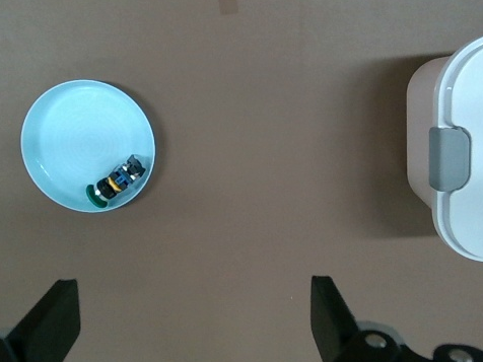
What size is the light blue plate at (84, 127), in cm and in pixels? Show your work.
Real size ≈ 18.4 cm
Edges: (26, 115), (148, 176)
Size in the image = √((148 - 26)² + (176 - 115)²) = 136 px
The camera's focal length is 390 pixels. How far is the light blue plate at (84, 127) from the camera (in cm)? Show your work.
Distance from the camera = focal length × real size / size in the image = 390 × 18.4 / 136 = 52.8 cm
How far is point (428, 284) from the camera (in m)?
0.57
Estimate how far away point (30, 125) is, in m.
0.54
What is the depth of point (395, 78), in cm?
52.3
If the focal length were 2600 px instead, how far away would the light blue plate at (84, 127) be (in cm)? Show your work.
Distance from the camera = focal length × real size / size in the image = 2600 × 18.4 / 136 = 351.8 cm
